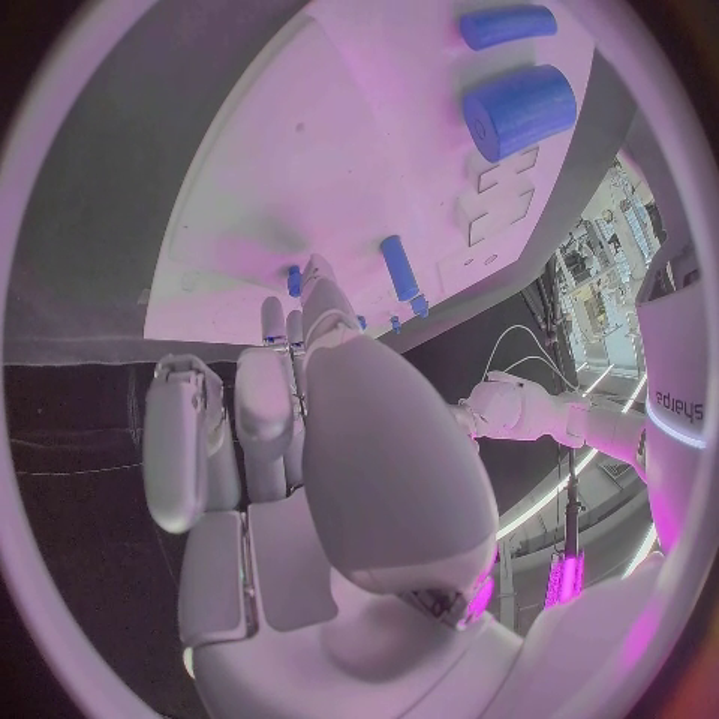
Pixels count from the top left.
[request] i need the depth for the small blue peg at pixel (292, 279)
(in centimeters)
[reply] It's 13.0 cm away.
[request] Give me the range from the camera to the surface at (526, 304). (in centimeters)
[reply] About 59.3 cm.
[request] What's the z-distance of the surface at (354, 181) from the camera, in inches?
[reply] Roughly 4.0 in.
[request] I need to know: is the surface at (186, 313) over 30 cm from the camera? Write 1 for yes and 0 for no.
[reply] 0
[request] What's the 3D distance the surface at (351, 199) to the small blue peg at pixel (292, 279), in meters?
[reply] They're about 0.057 m apart.
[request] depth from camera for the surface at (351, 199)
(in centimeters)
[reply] Its depth is about 11.2 cm.
